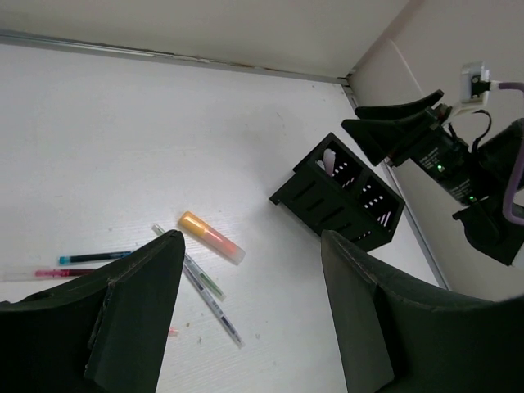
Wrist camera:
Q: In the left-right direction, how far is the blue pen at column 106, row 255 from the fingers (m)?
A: left: 0.206 metres
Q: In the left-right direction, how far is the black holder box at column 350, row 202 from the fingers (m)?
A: right: 0.142 metres
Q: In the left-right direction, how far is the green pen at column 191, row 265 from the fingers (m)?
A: left: 0.101 metres
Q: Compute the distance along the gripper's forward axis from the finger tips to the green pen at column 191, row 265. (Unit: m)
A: about 0.143 metres
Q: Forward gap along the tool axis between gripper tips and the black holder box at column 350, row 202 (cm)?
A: about 23.5 centimetres
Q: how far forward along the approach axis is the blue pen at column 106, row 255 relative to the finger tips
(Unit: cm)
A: about 13.2 centimetres
